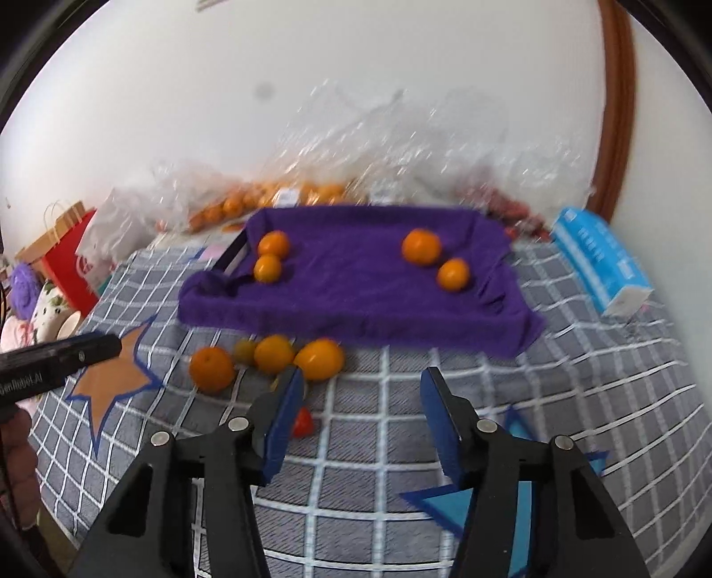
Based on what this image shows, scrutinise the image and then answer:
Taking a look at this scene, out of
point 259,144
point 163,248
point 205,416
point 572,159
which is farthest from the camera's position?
point 259,144

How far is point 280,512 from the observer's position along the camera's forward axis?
0.439ft

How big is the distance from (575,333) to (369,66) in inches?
19.49

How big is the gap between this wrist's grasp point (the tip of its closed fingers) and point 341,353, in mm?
87

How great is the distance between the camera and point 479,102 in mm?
357

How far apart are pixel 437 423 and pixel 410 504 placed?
98mm

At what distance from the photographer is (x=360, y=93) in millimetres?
375

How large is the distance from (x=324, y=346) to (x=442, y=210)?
0.250 m

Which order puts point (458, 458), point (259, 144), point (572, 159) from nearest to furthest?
point (458, 458) < point (572, 159) < point (259, 144)

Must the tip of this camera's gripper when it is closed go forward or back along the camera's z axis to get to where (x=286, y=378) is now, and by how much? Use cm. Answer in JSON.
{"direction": "back", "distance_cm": 3.2}

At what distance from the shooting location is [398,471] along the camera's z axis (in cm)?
15.9

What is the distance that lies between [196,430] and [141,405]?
7.7 cm

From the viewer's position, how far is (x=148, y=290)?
0.322 m

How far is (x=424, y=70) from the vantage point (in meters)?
0.333

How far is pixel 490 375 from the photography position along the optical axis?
203mm

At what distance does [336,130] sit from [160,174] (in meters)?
0.293

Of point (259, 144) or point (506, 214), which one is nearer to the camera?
point (506, 214)

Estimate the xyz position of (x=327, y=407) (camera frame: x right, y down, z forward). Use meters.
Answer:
(-0.026, 0.080, 0.200)

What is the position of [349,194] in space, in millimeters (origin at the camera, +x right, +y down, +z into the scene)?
(-18, -165, 394)

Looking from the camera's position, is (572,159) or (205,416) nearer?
(205,416)

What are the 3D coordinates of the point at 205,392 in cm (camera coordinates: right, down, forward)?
(-13.8, 8.0, 20.7)

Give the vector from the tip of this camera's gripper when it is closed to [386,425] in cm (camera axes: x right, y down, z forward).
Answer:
(1.7, 5.3, 5.7)

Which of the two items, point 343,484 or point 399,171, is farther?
point 399,171

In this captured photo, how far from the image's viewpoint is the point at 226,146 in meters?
0.447

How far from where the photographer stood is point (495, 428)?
0.234 feet

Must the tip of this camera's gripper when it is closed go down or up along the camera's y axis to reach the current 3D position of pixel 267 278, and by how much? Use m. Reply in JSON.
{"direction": "up", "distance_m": 0.063}

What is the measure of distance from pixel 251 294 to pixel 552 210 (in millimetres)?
507
